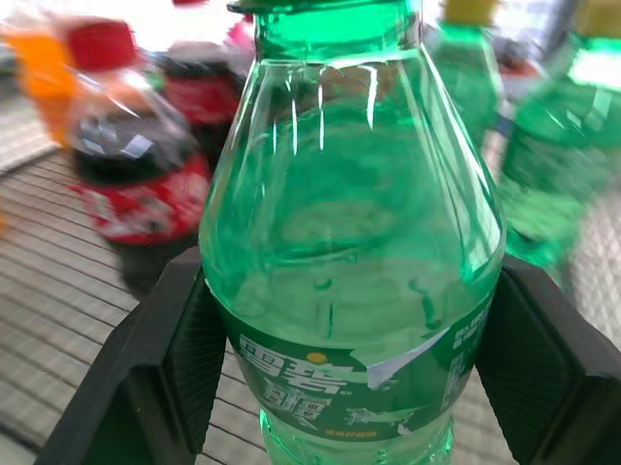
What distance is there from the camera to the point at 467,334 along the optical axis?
0.066 metres

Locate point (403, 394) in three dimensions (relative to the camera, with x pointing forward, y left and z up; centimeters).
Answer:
(6.7, -1.7, -2.9)

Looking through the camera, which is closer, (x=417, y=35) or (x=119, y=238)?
(x=417, y=35)

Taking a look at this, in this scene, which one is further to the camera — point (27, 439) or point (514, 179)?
point (514, 179)

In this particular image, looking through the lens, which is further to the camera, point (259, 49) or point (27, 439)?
point (27, 439)

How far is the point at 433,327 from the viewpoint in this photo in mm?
61

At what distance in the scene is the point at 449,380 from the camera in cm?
7.1

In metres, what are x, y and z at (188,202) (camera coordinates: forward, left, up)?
(0.195, 0.060, 0.015)

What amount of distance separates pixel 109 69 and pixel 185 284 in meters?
0.144

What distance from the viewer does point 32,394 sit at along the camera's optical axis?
0.205 metres

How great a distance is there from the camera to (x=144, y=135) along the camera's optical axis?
17.6 cm

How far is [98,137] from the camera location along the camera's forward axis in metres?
0.174

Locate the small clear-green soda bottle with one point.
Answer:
(355,291)

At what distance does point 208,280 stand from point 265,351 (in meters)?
0.017

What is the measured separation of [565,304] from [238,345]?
0.190 ft

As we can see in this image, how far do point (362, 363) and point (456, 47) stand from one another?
205mm

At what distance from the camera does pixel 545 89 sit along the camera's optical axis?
209 mm

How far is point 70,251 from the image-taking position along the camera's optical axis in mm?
294
